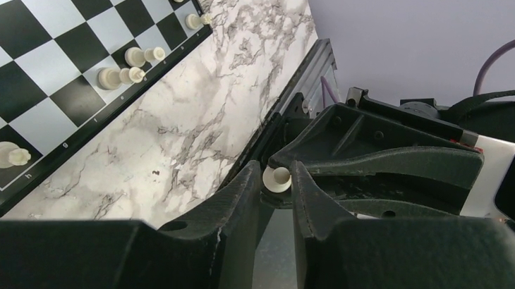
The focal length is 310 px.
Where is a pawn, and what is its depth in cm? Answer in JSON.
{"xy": [194, 22], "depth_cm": 35.0}
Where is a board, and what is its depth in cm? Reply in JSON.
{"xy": [80, 8], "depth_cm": 24.9}
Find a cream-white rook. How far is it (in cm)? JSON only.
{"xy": [136, 56], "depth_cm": 28.4}
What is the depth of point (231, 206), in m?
0.088
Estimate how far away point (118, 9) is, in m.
0.277
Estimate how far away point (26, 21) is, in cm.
21.7
